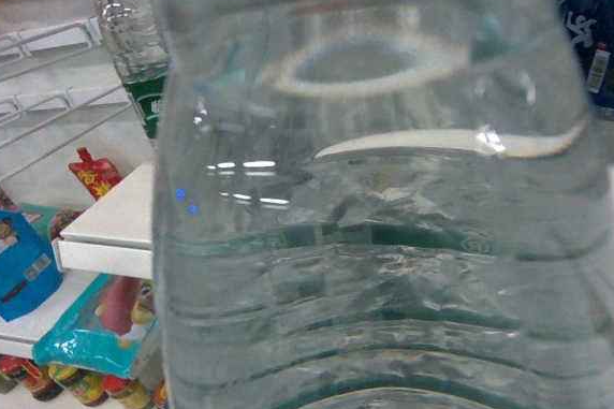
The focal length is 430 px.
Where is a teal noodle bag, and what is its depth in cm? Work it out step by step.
Location: (24, 277)
Opposite edges: (24, 218), (24, 313)
Apparent size = 313 - 218 = 95 px
Physical size ≈ 16.3 cm
Depth = focal length · physical size / apparent size = 430 · 16.3 / 95 = 73.8 cm
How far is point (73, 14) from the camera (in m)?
0.644
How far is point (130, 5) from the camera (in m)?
0.343
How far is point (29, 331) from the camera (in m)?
0.693
